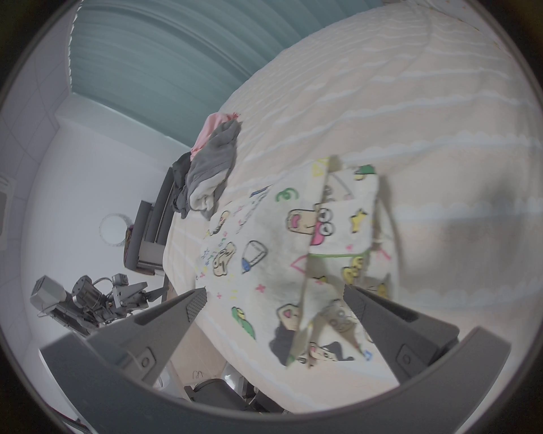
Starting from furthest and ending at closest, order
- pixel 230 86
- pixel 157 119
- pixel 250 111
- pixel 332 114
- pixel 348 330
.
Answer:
pixel 157 119 → pixel 230 86 → pixel 250 111 → pixel 332 114 → pixel 348 330

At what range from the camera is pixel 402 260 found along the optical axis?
0.329 feet

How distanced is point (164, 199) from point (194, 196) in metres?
2.08

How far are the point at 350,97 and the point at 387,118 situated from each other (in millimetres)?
85

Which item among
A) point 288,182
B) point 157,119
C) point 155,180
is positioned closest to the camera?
point 288,182

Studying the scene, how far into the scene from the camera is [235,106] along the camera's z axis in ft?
2.40

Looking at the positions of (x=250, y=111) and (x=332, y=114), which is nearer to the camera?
(x=332, y=114)

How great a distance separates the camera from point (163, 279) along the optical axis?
2021 millimetres

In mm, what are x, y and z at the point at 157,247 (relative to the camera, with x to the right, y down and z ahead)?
(-1777, 473, 1899)

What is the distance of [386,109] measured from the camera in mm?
137

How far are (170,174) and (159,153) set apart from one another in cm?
40.3

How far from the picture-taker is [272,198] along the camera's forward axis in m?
0.15

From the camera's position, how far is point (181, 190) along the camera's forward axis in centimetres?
62.1

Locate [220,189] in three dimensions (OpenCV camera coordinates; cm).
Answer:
(-14.9, -8.2, 40.9)

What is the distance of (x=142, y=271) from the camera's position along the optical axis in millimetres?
1689

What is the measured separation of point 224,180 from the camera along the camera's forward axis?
16.29 inches

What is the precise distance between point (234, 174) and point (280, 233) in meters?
0.29

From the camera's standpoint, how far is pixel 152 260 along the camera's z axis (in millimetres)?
1875

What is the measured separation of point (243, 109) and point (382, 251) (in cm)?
74.5

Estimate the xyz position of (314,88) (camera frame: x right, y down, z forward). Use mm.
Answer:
(96, -289, 253)

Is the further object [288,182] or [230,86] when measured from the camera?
[230,86]

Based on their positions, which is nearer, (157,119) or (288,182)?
(288,182)

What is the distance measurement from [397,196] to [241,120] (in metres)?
0.61
